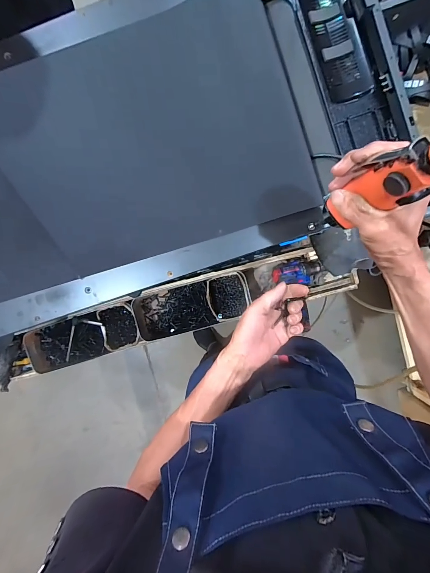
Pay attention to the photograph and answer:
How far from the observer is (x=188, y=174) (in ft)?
2.23

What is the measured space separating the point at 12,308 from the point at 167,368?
102.9 centimetres

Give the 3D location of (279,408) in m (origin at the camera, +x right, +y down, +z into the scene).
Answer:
(0.079, 0.151, 0.365)

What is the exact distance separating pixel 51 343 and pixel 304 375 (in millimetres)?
688

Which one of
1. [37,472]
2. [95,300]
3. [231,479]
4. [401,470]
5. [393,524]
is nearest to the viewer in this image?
[393,524]

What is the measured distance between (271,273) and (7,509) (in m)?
1.80

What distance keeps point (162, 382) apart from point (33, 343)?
0.75 metres

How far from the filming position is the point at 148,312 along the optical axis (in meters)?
0.85

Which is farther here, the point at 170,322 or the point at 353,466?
the point at 170,322

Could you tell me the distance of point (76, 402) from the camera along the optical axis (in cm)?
150.1

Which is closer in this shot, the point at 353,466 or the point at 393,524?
the point at 393,524

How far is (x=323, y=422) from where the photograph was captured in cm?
32.0

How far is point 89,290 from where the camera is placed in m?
0.53

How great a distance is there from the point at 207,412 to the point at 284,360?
0.644 ft

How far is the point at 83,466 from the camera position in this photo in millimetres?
1516

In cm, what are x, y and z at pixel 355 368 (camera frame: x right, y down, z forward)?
(66.2, 38.8, 139.3)

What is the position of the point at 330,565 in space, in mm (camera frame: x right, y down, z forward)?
(63, 153, 163)

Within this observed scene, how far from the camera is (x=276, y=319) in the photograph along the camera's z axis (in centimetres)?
46.7

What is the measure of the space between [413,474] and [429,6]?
93.9cm

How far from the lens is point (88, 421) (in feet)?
5.03

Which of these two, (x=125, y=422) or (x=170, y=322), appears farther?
(x=125, y=422)

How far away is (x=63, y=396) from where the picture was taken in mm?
1480

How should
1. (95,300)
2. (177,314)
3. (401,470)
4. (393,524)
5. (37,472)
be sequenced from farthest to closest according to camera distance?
1. (37,472)
2. (177,314)
3. (95,300)
4. (401,470)
5. (393,524)
